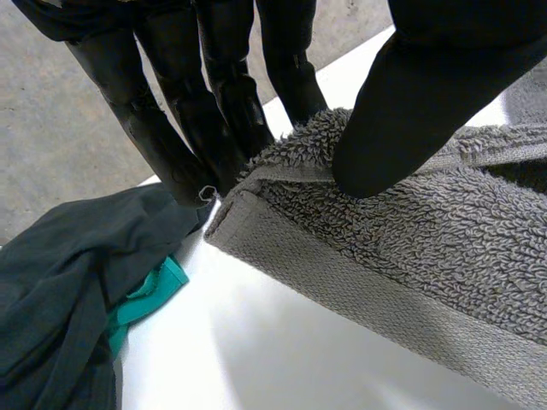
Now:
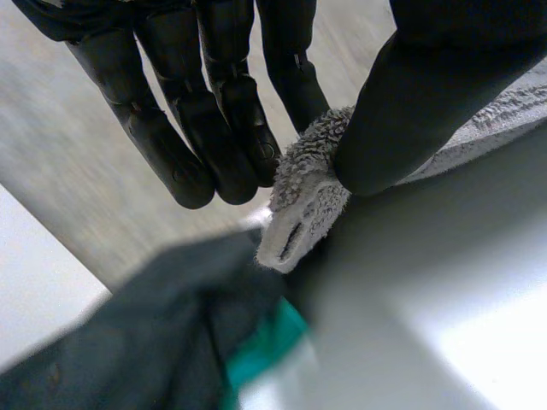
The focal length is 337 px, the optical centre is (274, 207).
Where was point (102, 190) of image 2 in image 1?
out of view
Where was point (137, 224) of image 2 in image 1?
[32, 177]
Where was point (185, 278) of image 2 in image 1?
[81, 238]
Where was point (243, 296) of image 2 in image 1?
[133, 255]
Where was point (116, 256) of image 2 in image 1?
[8, 209]
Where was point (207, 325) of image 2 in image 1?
[99, 278]
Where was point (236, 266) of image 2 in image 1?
[128, 229]
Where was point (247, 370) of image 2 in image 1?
[134, 313]
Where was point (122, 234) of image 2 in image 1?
[15, 186]
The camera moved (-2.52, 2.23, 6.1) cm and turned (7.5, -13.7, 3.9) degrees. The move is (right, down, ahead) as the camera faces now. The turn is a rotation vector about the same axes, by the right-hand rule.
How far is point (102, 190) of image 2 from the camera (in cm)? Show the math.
Match in image 1: out of view, so can't triangulate
Depth by eye ~ 54.6 cm
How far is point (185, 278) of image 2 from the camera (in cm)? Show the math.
Match in image 1: (81, 238)
Lens distortion: small
With the camera's turn undone = (81, 238) rotated by (-7.5, 13.7, -3.9) degrees = (178, 288)
Disparity in y = 288 - 278 = 10 px
Pixels from centre = 288 - 207 = 81 px
Depth = (focal length * move down - pixels from centre * move ahead) / disparity = (337 * 2.23 - 81 * 6.1) / 10 = (751.51 - 494.1) / 10 = 257.41 / 10 = 25.7 cm
